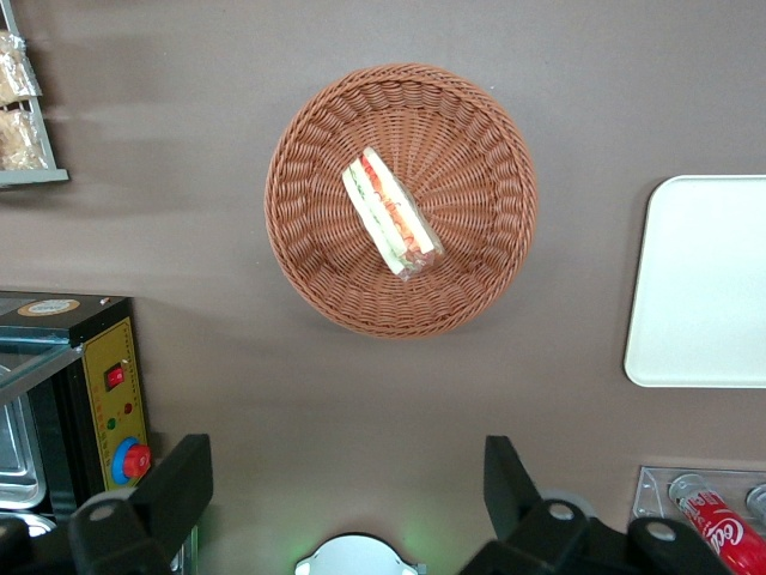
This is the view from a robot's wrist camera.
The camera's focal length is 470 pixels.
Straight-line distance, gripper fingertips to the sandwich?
12.7 inches away.
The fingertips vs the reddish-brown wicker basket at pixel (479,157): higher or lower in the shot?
In the shot, the fingertips appear lower than the reddish-brown wicker basket at pixel (479,157).
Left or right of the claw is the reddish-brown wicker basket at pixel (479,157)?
Going by the photo, right.
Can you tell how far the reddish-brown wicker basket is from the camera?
About 20.4 inches from the camera.
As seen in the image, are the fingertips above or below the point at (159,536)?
In the image, the fingertips are above the point at (159,536).
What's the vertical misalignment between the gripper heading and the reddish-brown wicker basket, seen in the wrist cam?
Move 5.6 inches up.
